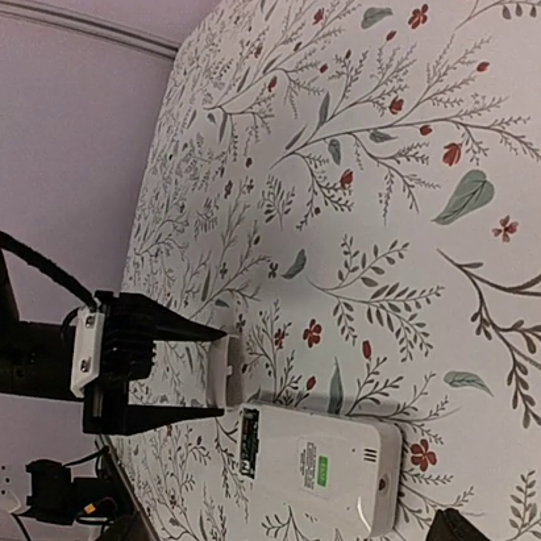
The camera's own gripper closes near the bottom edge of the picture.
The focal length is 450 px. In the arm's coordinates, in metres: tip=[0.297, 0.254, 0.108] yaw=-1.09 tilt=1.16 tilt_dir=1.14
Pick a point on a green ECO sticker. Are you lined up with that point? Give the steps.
Green ECO sticker: pixel (324, 460)
Going straight down, the gripper lands at: (501, 497)
Gap right in the image ≈ -0.086 m
Gap up in the image ≈ 0.023 m
Image right, in the arm's axes = (cos(yaw), sin(yaw)) = (cos(-1.09), sin(-1.09)) = (0.462, -0.887)
Image up, in the arm's axes = (-sin(yaw), cos(yaw)) = (0.887, 0.462)
Move = gap right * image right + gap up * image up = -0.086 * (0.462, -0.887) + 0.023 * (0.887, 0.462) = (-0.019, 0.087) m
New position = tip + move = (0.297, 0.254) + (-0.019, 0.087) = (0.278, 0.341) m
Distance to move = sqrt((-0.019)^2 + 0.087^2) = 0.089 m
Lined up (within 0.02 m)? 0.089 >= 0.02, so no
